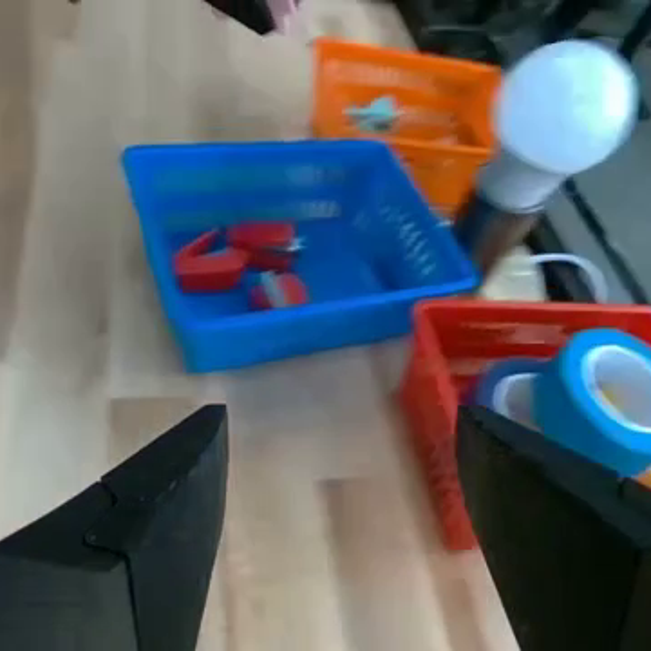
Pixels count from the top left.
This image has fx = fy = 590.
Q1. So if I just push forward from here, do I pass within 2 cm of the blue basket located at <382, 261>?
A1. No

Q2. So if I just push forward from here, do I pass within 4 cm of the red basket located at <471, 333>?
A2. No

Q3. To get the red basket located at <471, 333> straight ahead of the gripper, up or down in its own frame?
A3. Down

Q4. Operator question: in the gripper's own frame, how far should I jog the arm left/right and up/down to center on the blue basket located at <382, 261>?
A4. Right: 4.1 cm, down: 3.0 cm

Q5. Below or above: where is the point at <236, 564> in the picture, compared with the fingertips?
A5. Below

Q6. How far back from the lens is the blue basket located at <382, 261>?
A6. 34.8 cm

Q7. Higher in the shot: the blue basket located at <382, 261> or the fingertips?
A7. The blue basket located at <382, 261>

